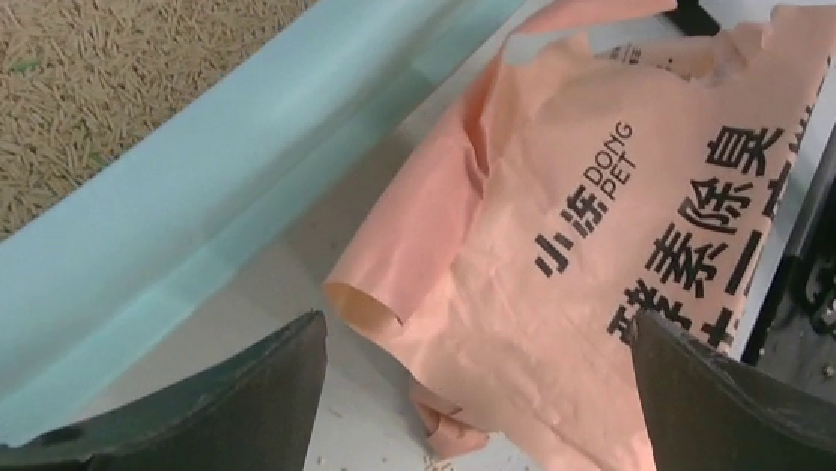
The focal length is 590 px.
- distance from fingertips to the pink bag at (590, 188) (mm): 72
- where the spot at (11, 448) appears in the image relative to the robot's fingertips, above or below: below
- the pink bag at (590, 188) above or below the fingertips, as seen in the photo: above
